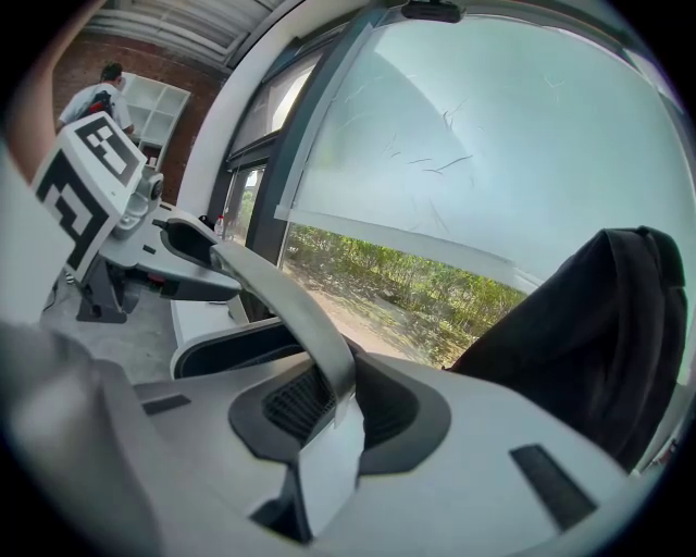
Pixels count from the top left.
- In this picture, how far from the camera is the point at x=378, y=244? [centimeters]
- 39.4 cm
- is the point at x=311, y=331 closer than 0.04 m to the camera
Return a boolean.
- false
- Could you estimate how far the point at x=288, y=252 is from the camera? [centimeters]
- 62.5 cm
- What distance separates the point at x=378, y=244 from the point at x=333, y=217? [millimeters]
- 170 mm
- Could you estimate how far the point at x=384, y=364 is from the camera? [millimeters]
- 82 mm
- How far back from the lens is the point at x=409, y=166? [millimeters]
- 345 mm
